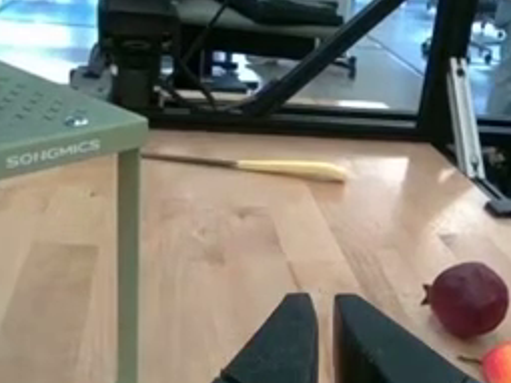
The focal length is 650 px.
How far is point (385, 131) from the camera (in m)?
0.801
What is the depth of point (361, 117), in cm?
82.7
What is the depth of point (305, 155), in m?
0.719
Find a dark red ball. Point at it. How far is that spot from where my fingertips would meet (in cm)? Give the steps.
Where the fingertips would meet: pixel (319, 316), depth: about 11.0 cm
Dark red ball: pixel (465, 295), depth: about 40.7 cm
Forward = object depth - fingertip depth = 40.7 - 11.0 = 29.7 cm
Right of the fingertips: about 12.0 cm
Down from the fingertips: about 3.9 cm
Total distance = sqrt(forward^2 + right^2 + down^2) = sqrt(29.7^2 + 12.0^2 + 3.9^2) = 32.3 cm
